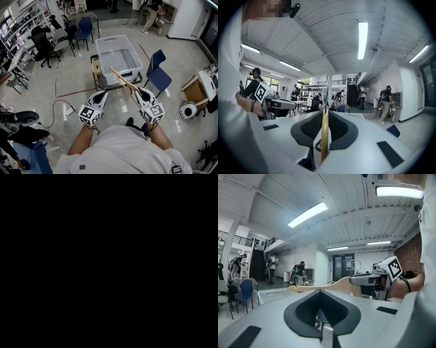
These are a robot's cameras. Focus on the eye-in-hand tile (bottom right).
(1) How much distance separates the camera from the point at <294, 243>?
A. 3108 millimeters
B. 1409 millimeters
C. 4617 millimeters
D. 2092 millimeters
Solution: A.
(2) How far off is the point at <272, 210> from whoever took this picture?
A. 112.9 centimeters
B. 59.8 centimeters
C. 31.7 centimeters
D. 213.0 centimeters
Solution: A.
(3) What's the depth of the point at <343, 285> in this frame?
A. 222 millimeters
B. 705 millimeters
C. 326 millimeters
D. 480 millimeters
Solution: A.
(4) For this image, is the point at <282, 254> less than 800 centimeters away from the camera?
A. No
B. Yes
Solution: B.
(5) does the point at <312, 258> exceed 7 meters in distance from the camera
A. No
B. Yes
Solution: A.
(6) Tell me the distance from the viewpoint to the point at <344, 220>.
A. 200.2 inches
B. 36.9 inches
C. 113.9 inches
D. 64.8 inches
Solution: D.
